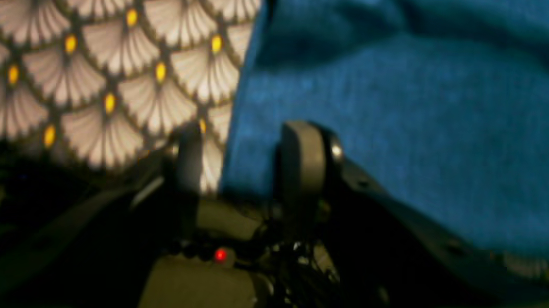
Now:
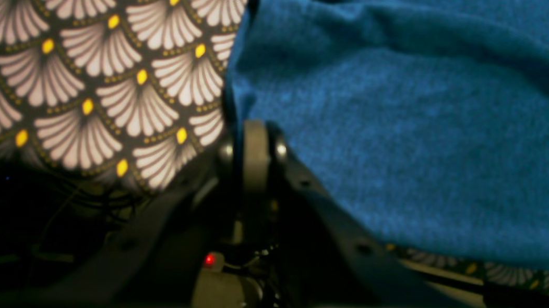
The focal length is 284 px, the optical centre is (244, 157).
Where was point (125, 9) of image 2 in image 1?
[142, 4]
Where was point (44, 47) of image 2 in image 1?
[67, 44]
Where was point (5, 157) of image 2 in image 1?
[34, 154]
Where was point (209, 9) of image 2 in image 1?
[224, 1]
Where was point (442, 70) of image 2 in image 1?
[462, 55]
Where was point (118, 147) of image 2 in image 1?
[142, 140]
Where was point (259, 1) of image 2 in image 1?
out of view
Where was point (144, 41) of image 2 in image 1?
[162, 35]
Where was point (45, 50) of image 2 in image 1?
[68, 47]
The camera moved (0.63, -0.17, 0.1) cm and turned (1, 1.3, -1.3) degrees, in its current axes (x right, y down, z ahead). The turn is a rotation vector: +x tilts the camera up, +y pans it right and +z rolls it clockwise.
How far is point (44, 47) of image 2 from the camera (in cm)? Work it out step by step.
In image 1: (67, 44)
Lens distortion: small
Without the rotation = (67, 44) rotated by (-1, -1.3, 1.3) degrees = (62, 44)
Shift in x = 62 - 44 = 18 px
Pixels from centre = 62 - 244 = -182 px
Depth = (focal length * move right - pixels from centre * move ahead) / shift = (284 * 0.63 - (-182) * 0.1) / 18 = (178.92 - (-18.2)) / 18 = 197.12 / 18 = 11.0 cm
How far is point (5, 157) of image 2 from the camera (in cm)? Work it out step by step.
In image 1: (34, 154)
Lens distortion: small
Without the rotation = (34, 154) rotated by (-1, -1.3, 1.3) degrees = (24, 154)
Shift in x = 24 - 5 = 19 px
Pixels from centre = 24 - 244 = -220 px
Depth = (focal length * move right - pixels from centre * move ahead) / shift = (284 * 0.63 - (-220) * 0.1) / 19 = (178.92 - (-22)) / 19 = 200.92 / 19 = 10.6 cm
